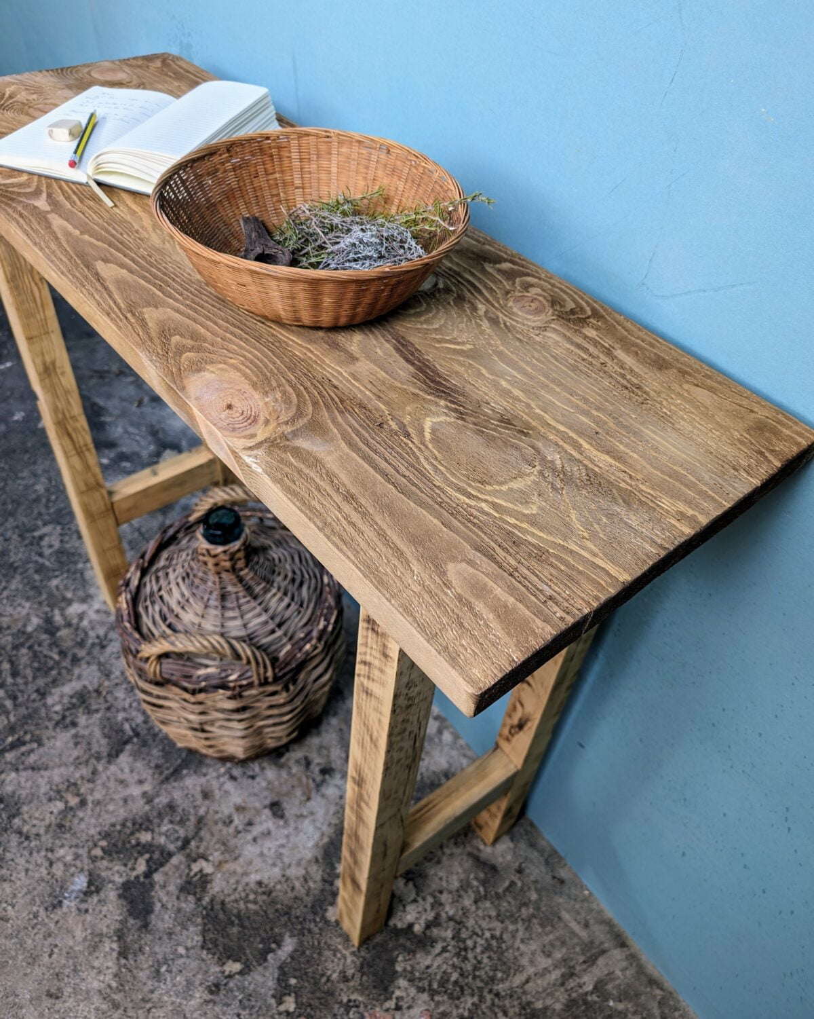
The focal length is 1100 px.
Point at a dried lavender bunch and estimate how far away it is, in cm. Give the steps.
Pixel: (363, 230)
Endpoints: (273, 238), (491, 201)
Apparent size = √((491 - 273)² + (238 - 201)²) = 221 px
True size ≈ 20.9 cm
Depth = focal length × true size / apparent size = 1100 × 20.9 / 221 = 104.0 cm
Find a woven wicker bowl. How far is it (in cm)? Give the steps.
Pixel: (280, 189)
Endpoints: (155, 210), (467, 225)
Apparent size = √((467 - 155)² + (225 - 210)²) = 312 px
True size ≈ 30.1 cm
Depth = focal length × true size / apparent size = 1100 × 30.1 / 312 = 106.1 cm
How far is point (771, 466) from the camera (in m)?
0.92
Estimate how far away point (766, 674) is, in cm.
105.8
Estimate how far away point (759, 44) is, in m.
0.89
